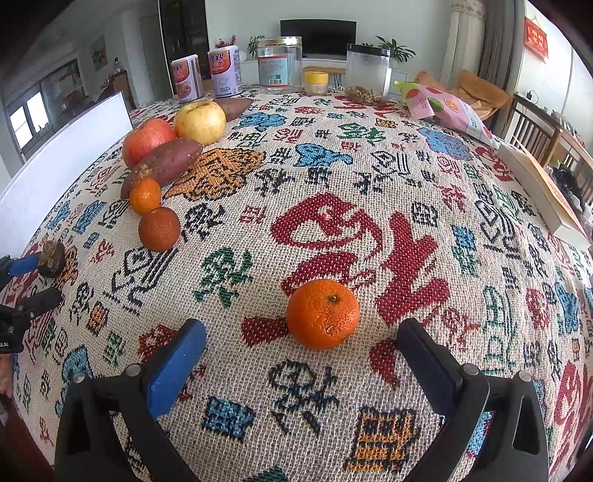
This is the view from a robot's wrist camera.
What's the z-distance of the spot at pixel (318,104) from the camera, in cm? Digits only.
32
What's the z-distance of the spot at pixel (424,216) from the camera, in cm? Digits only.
16
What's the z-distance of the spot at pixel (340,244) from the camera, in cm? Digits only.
14
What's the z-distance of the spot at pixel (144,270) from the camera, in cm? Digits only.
13
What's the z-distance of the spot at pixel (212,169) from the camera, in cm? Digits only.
20
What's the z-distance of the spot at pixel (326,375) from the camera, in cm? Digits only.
10
